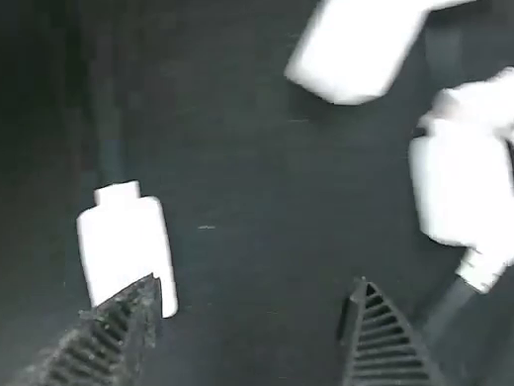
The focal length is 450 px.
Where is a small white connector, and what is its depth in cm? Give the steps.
Pixel: (125, 249)
Edges: (81, 260), (169, 246)
Size in pixels = sqrt((169 - 81)^2 + (260 - 246)^2) = 89 px
Physical size: about 3.9 cm
Distance = focal length * physical size / size in pixels = 450 * 3.9 / 89 = 19.7 cm
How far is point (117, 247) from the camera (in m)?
0.191
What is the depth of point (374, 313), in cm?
10.9
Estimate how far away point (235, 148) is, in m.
0.201
